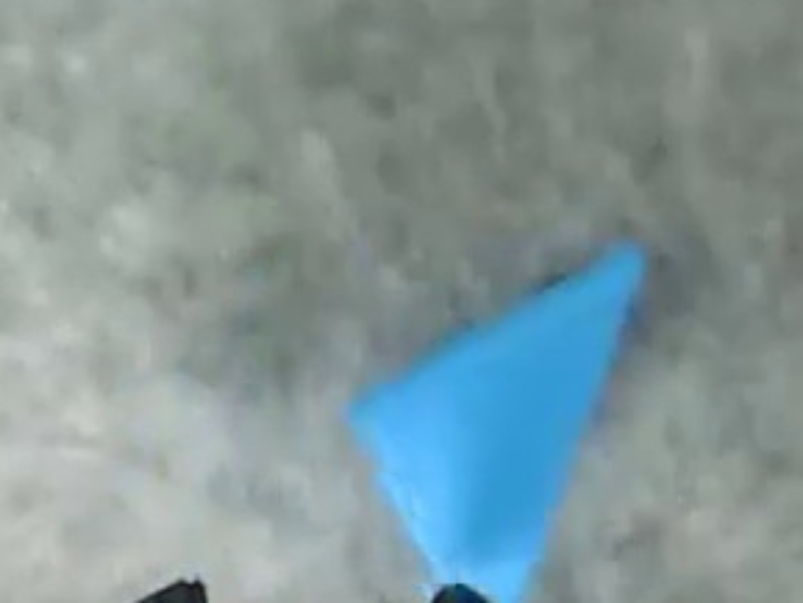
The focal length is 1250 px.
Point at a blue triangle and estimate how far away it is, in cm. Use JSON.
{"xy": [473, 434], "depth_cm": 13.9}
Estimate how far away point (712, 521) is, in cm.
14.3
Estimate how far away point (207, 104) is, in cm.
13.6
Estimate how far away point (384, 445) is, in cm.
14.1
